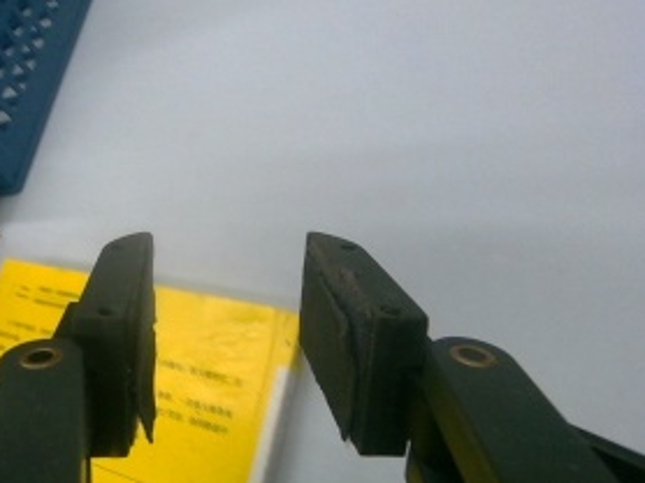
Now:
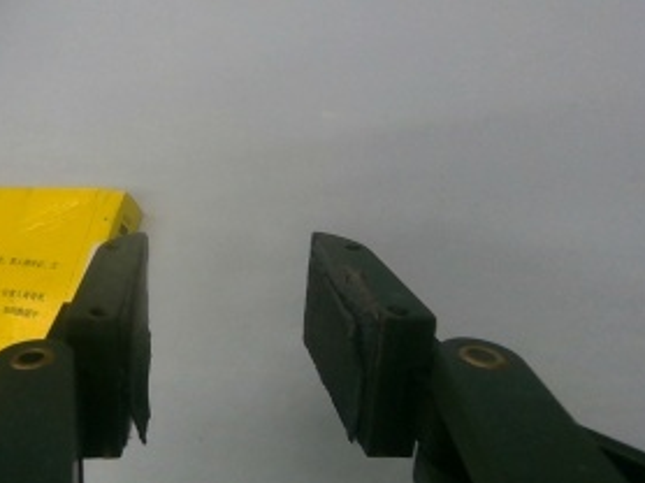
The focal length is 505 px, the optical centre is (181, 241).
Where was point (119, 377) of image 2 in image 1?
on the gripper
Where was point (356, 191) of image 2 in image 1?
[540, 343]
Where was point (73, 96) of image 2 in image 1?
[218, 184]
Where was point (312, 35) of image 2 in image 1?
[478, 164]
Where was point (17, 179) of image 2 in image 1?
[166, 266]
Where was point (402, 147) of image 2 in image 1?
[587, 304]
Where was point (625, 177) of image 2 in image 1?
out of view
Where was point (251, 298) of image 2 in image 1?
hidden
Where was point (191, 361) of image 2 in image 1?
out of view
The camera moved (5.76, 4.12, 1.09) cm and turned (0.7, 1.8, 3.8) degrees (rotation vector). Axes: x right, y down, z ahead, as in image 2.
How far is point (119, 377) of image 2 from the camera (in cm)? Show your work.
In image 1: it moves with the camera, so can't triangulate
Depth by eye ≈ 7.4 cm
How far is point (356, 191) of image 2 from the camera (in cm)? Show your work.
In image 1: (540, 343)
Lens distortion: small
Corrected for the turn = (540, 343) rotated by (-0.7, -1.8, -3.8) degrees = (523, 324)
Parallax in x = 523 - 356 = 167 px
Pixels from centre = 523 - 181 = 342 px
Depth = (focal length × move right - pixels from centre × move ahead) / parallax = (505 × 5.76 - 342 × 1.09) / 167 = (2908.8 - 372.78) / 167 = 2536.02 / 167 = 15.2 cm
